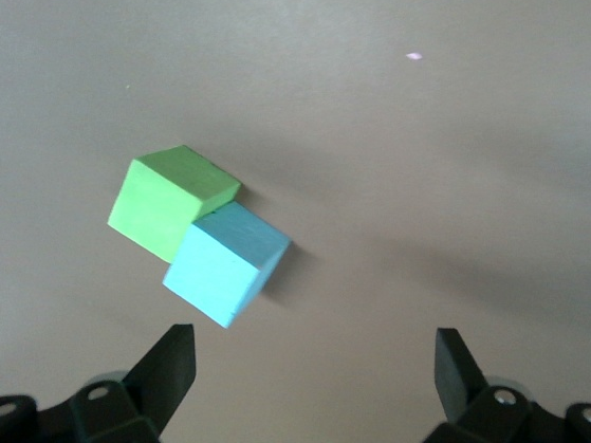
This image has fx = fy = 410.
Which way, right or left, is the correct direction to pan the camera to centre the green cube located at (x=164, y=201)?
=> Left.
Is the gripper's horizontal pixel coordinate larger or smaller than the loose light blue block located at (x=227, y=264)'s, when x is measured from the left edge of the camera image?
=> Larger.
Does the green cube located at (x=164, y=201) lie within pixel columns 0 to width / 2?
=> Yes.
